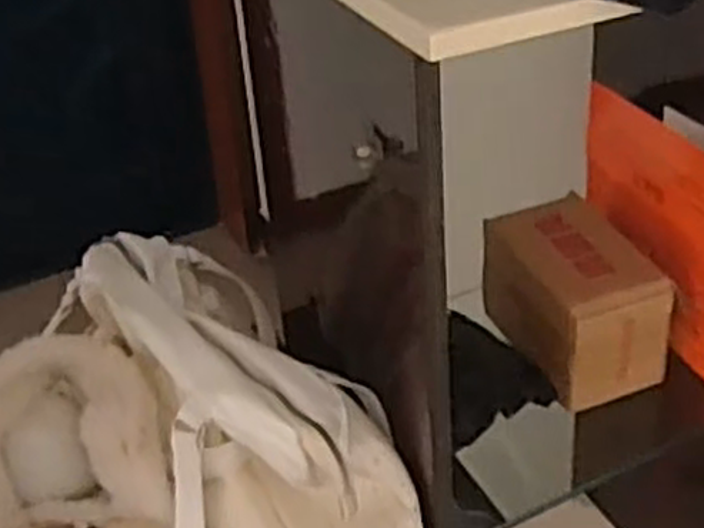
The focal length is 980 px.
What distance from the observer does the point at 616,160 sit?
0.909m

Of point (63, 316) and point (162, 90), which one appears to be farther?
point (162, 90)

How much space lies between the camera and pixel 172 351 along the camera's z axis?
2.255 ft

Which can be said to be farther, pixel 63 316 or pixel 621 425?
pixel 621 425

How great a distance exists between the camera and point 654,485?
4.343 feet

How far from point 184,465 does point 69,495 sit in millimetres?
103

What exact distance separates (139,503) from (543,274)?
0.371 metres

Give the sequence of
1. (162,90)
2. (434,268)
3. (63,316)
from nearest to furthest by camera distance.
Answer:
(434,268) < (63,316) < (162,90)

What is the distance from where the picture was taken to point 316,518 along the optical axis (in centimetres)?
71.4

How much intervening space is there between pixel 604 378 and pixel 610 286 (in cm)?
7.9

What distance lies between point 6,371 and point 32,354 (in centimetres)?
2.0

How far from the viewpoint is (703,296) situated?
845 millimetres

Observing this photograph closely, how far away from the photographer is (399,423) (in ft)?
2.450

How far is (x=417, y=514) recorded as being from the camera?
2.420 ft

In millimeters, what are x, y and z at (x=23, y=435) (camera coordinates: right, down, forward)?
(-228, 116, 729)

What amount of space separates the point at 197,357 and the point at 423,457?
0.172 m

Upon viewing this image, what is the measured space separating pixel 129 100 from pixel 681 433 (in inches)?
86.70

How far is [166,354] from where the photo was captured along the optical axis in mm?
688

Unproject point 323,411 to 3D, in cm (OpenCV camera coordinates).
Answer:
(-1.8, 9.7, 68.4)

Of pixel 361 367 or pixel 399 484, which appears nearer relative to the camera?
pixel 399 484

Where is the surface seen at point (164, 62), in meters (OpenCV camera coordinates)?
(-0.518, -0.567, 2.721)

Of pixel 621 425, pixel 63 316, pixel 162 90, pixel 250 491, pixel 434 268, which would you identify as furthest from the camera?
pixel 162 90

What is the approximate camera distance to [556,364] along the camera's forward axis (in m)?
0.831
